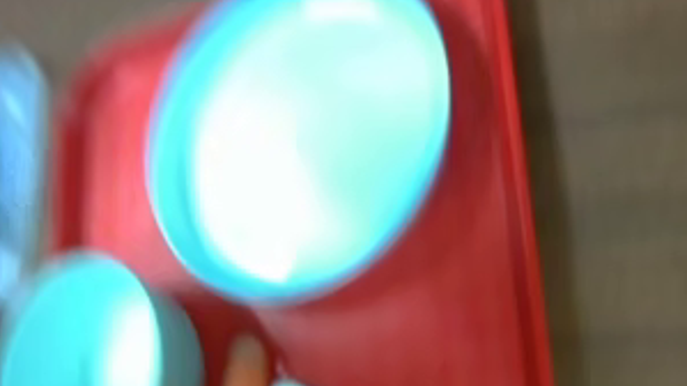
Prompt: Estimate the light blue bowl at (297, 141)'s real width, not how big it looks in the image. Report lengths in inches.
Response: Around 7.3 inches, I'd say.

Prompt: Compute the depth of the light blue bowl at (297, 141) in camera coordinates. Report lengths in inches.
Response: Roughly 15.9 inches.

